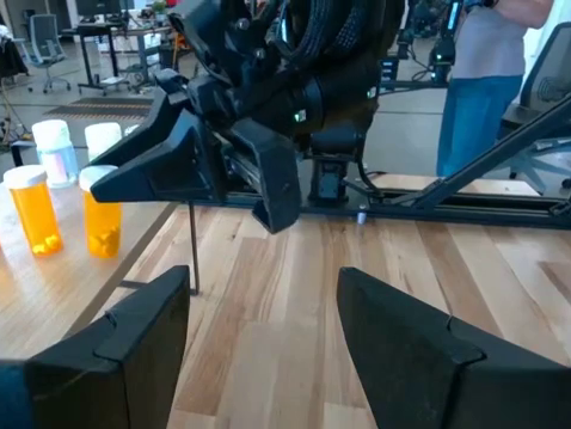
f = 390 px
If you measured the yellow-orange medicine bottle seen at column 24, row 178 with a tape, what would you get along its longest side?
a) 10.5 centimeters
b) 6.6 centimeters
b
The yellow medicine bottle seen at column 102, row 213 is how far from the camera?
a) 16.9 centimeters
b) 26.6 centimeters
b
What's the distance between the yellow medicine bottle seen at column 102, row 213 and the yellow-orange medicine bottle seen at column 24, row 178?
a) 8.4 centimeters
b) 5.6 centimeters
b
